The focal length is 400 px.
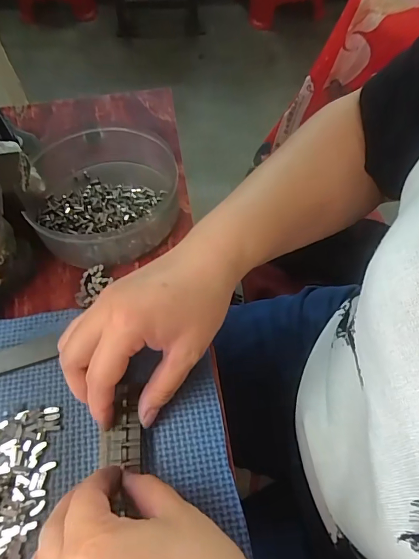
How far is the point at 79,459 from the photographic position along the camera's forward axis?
0.857 ft

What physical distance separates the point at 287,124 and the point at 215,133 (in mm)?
689

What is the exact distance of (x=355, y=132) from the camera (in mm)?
329

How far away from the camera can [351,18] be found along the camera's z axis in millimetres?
896

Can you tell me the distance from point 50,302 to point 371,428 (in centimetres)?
25.7

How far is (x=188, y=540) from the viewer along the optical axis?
6.83 inches

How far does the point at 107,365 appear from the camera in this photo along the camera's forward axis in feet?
0.762

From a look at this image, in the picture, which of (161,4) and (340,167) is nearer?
(340,167)

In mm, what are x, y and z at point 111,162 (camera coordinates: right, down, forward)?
(-103, -122, 417)

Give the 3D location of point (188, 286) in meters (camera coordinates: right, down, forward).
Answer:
(-0.013, 0.005, 0.245)

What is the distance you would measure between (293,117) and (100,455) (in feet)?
3.290

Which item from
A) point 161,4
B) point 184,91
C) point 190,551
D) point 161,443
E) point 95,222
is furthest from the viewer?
point 161,4

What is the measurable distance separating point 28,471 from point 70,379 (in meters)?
0.066

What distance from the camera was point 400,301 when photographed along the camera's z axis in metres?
0.194

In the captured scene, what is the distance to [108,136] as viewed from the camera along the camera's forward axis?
39.4cm

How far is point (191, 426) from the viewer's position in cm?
26.9

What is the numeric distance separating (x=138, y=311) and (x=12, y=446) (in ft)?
0.425

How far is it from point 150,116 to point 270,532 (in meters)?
0.466

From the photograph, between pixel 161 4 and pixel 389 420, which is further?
pixel 161 4

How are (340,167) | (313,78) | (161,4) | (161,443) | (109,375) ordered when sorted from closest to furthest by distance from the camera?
(109,375), (161,443), (340,167), (313,78), (161,4)

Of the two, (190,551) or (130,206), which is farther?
(130,206)

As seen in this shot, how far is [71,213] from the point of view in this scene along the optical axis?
378 millimetres

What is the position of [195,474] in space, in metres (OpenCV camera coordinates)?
(-0.009, 0.123, 0.253)
